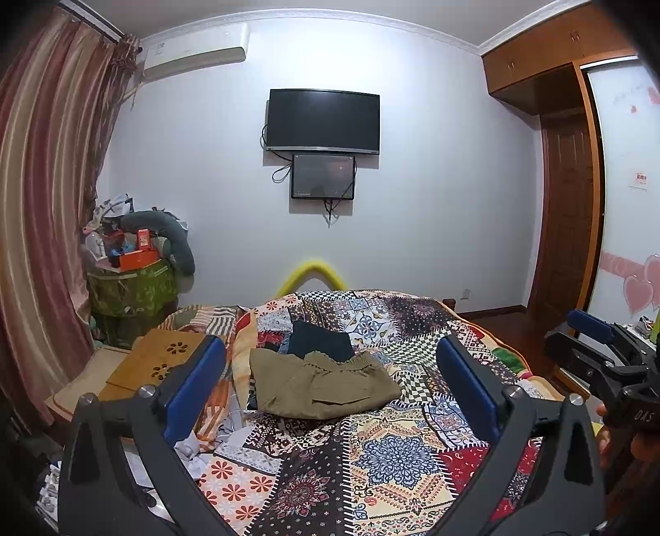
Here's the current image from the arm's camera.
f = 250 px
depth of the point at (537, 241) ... 186 centimeters.
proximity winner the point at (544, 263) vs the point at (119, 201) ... The point at (119, 201).
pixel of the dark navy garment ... (319, 339)
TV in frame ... Yes.
